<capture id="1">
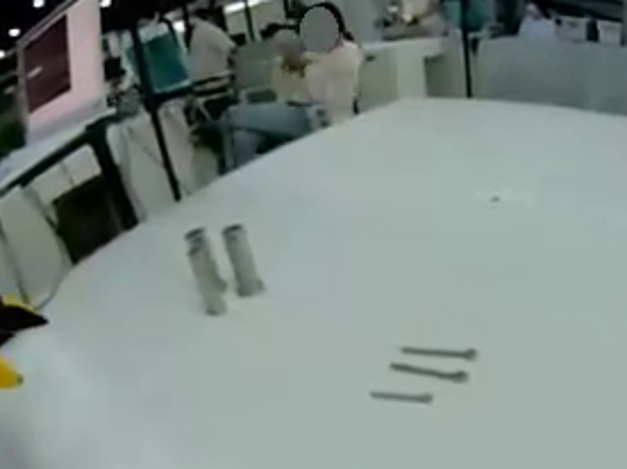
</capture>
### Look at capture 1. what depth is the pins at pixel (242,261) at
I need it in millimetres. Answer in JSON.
{"result_mm": 431}

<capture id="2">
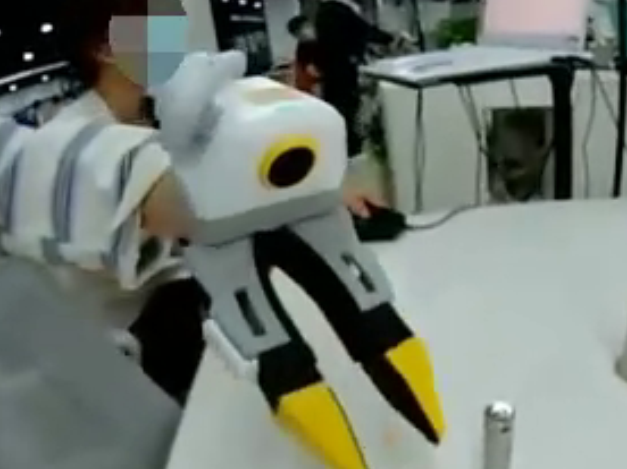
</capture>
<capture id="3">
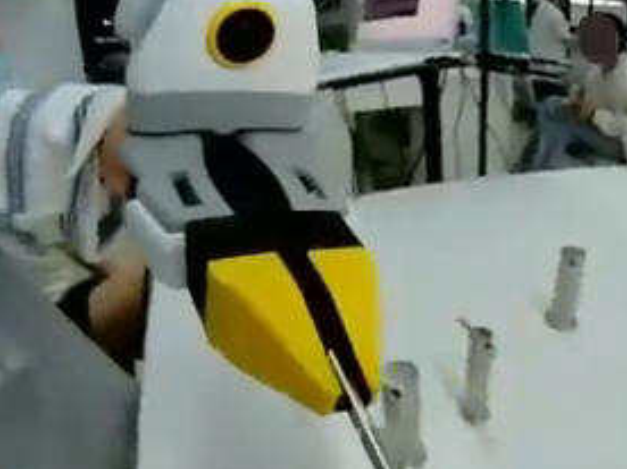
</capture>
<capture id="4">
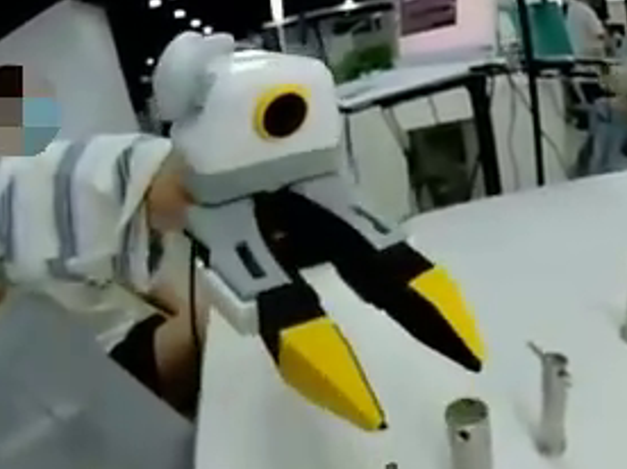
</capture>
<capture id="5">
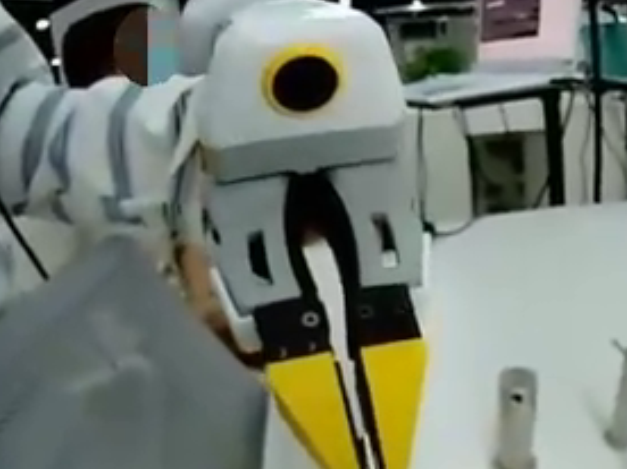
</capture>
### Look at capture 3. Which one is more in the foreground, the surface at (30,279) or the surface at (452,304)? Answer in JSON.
{"result": "surface at (30,279)"}

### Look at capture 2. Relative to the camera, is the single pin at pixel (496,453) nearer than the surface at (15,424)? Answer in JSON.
{"result": true}

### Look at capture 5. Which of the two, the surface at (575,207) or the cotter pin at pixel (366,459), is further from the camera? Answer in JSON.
{"result": "surface at (575,207)"}

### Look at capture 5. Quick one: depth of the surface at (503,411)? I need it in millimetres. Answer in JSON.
{"result_mm": 209}

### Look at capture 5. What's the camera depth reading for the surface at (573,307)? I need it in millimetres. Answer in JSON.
{"result_mm": 365}

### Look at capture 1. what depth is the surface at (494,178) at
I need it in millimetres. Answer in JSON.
{"result_mm": 597}

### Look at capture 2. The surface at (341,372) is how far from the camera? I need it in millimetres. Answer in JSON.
{"result_mm": 324}

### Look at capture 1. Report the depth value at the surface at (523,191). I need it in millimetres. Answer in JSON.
{"result_mm": 543}

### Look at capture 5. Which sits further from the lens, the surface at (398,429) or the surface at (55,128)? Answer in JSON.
{"result": "surface at (55,128)"}

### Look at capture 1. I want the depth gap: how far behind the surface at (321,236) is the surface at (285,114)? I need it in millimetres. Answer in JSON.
{"result_mm": 1795}

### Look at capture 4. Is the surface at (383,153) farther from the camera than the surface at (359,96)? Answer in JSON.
{"result": true}

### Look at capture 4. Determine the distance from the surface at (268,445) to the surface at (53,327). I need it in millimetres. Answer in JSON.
{"result_mm": 170}

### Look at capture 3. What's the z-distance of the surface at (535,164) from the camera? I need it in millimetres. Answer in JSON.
{"result_mm": 2102}

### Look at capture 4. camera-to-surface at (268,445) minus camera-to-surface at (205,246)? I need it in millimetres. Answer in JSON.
{"result_mm": 85}

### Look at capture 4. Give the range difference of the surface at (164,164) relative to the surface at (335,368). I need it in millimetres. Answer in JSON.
{"result_mm": 118}

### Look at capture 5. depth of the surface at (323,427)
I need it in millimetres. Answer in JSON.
{"result_mm": 126}

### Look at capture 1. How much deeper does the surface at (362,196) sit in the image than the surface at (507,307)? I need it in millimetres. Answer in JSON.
{"result_mm": 264}

